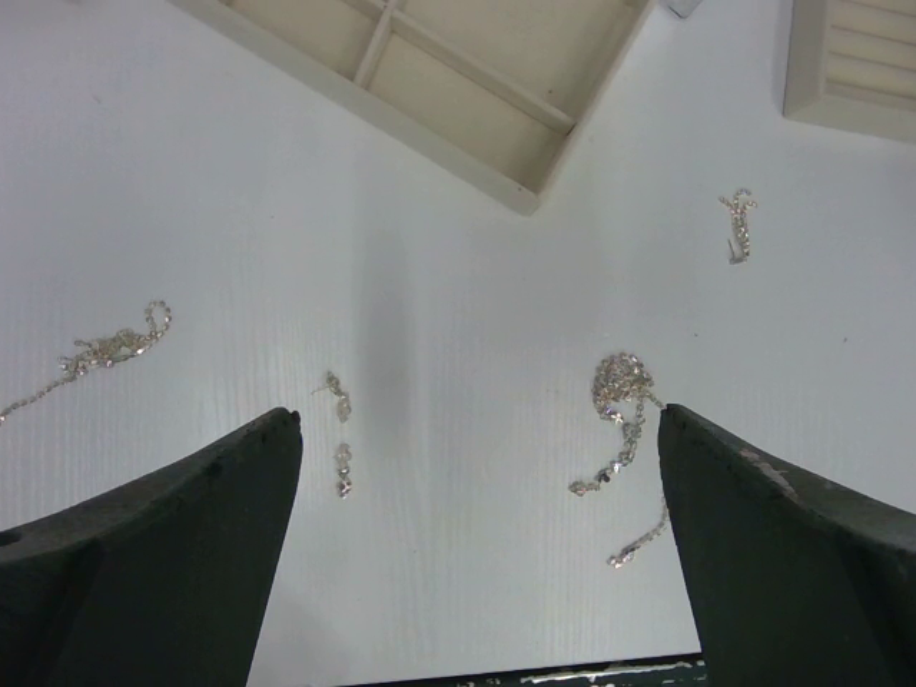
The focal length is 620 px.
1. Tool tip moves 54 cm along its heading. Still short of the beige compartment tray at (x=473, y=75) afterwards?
no
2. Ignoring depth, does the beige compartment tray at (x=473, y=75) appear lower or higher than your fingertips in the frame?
higher
